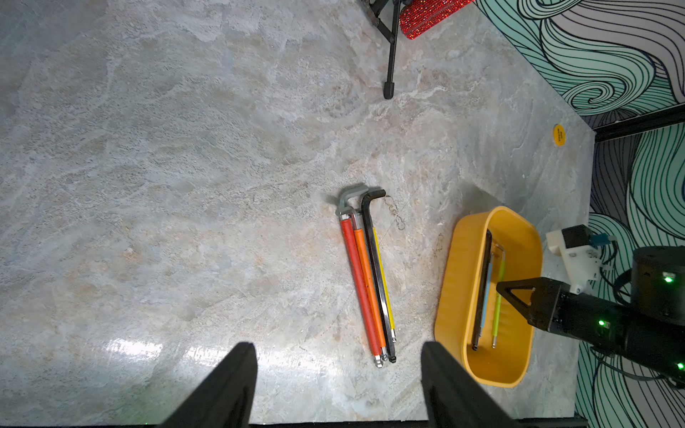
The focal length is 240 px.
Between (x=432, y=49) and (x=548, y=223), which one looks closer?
(x=432, y=49)

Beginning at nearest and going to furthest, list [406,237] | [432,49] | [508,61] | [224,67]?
1. [224,67]
2. [406,237]
3. [432,49]
4. [508,61]

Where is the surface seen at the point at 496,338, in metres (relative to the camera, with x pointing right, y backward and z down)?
(0.285, -0.431, 0.204)

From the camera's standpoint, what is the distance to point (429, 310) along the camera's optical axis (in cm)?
38.7

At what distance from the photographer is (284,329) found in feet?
0.95

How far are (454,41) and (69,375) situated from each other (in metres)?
0.67

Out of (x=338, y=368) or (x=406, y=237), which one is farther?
(x=406, y=237)

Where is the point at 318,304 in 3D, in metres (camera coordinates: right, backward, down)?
(-0.026, -0.309, 0.105)

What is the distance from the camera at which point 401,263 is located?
0.37 metres

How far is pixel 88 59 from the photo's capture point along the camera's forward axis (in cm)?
22.3

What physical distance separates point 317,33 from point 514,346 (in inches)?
21.81

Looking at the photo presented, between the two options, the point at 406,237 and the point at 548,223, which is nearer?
the point at 406,237

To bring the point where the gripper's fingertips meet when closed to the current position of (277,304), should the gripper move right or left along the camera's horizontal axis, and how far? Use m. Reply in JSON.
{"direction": "left", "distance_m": 0.073}

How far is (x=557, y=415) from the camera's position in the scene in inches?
21.46

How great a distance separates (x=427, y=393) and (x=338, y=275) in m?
0.23

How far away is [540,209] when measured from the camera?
545mm

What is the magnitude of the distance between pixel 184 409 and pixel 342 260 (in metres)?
0.27

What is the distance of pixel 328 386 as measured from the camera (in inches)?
12.16

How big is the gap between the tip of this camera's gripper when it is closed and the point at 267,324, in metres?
0.21

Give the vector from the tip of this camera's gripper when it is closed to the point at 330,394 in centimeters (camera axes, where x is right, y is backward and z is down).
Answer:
(-1.1, -21.5, 16.4)

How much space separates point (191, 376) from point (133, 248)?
13.6 centimetres

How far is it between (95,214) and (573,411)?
0.98m

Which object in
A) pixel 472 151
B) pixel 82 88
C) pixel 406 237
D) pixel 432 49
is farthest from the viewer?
pixel 472 151

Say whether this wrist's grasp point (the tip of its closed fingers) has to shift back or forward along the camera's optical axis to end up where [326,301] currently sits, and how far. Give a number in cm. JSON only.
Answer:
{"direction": "forward", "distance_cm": 21.9}

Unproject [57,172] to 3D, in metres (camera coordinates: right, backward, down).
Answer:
(-0.248, -0.211, -0.037)

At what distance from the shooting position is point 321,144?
32.0 centimetres

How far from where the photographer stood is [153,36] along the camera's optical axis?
0.25 meters
